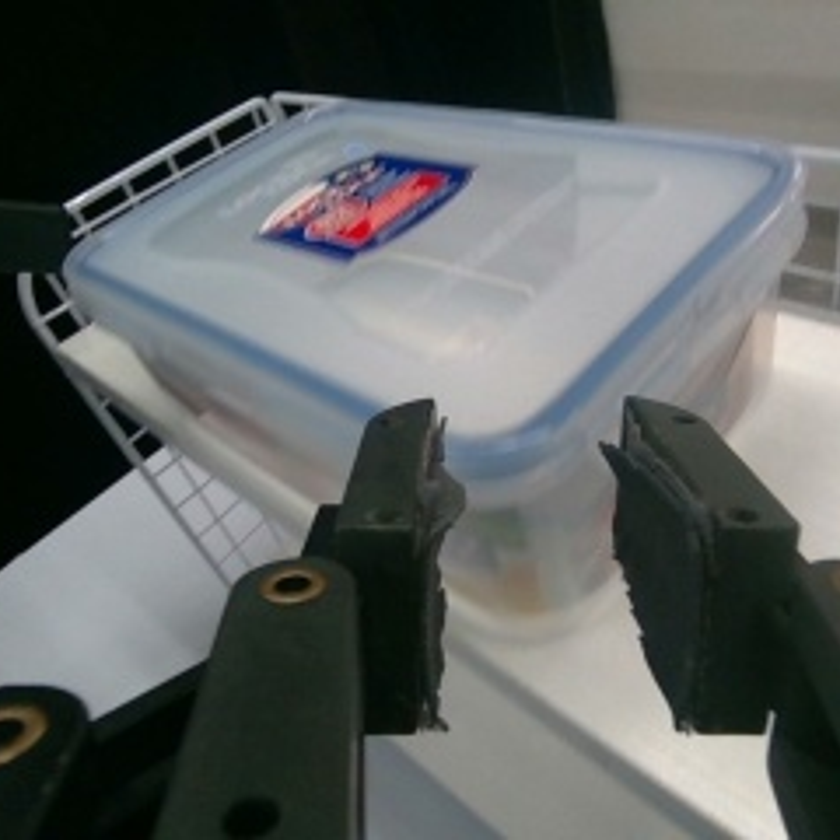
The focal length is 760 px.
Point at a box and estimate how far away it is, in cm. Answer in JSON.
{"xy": [505, 264], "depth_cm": 17.4}
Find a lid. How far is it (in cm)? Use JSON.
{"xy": [418, 253], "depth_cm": 18.5}
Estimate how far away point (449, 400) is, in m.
0.14
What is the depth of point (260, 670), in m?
0.06
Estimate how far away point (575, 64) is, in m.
1.72
